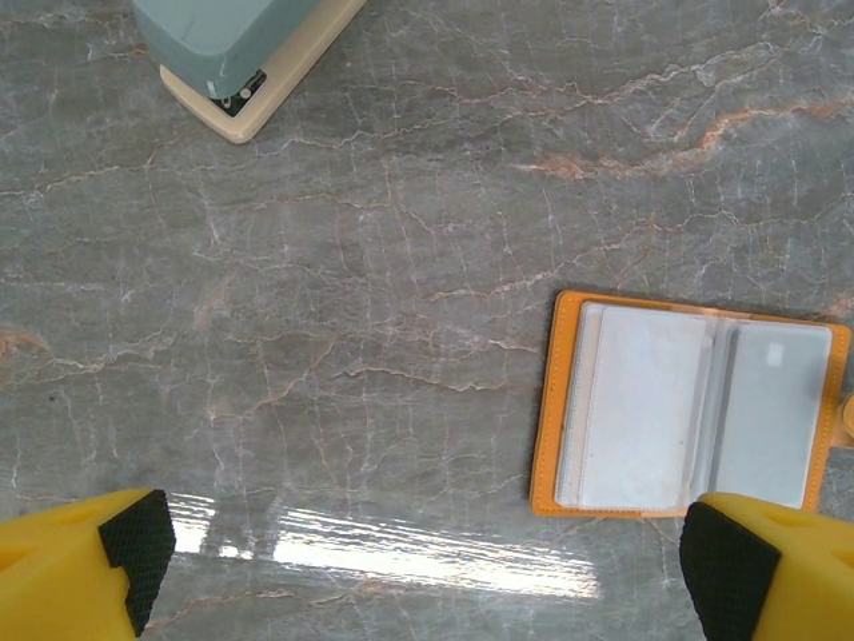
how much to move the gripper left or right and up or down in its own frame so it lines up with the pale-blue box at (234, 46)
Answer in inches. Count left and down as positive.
[2.2, -3.1]
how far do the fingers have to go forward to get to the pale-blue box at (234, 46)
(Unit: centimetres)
10.0
